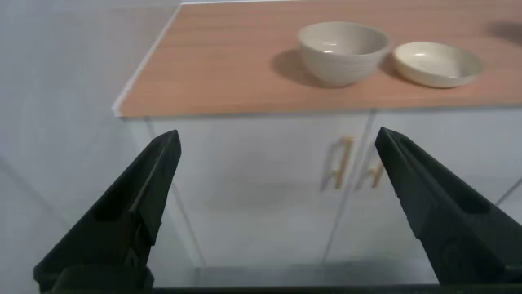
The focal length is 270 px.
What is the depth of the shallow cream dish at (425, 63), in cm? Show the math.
Actual span ≈ 14.9 cm
Edge pixels: (395, 61), (481, 69)
Span in the image = √((481 − 395)² + (69 − 61)²) = 86 px
Depth = focal length × actual span / span in the image = 270 × 14.9 / 86 = 46.8 cm
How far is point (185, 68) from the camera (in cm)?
43.4
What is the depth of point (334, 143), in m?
0.464
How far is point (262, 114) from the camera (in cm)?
41.2
